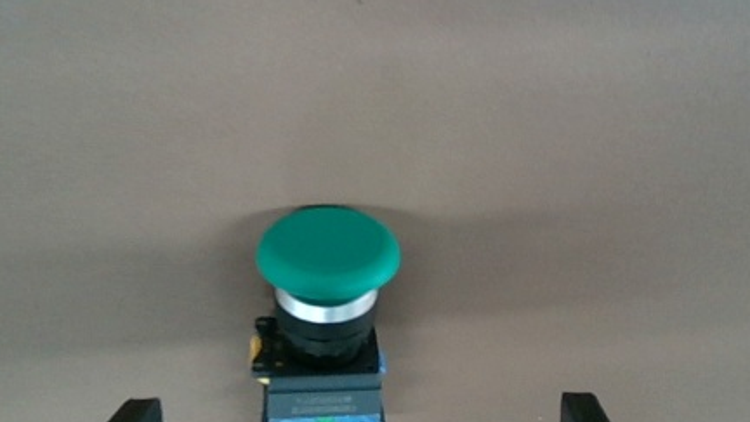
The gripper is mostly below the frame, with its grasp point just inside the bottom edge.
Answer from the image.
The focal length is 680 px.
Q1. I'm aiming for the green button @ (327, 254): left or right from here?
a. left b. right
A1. a.

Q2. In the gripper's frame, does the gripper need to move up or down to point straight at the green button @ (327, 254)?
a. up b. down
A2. a.

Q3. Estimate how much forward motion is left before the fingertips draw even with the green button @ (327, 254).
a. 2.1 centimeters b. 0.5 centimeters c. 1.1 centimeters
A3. a.

